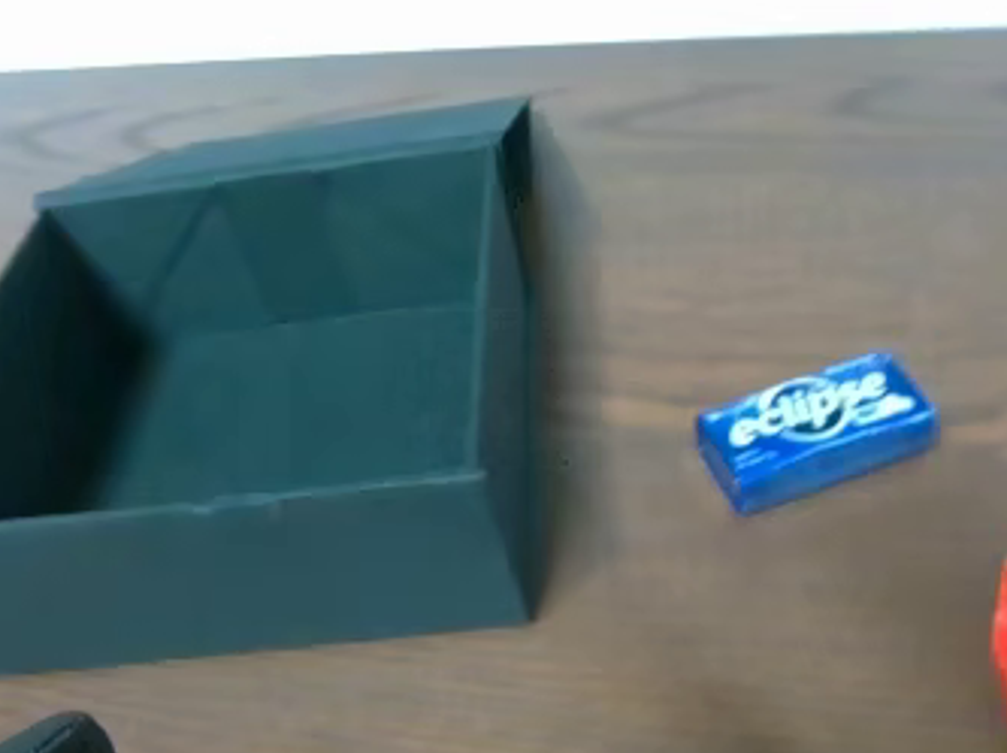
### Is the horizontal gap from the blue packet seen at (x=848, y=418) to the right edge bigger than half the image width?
no

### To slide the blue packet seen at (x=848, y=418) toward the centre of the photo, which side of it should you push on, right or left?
right

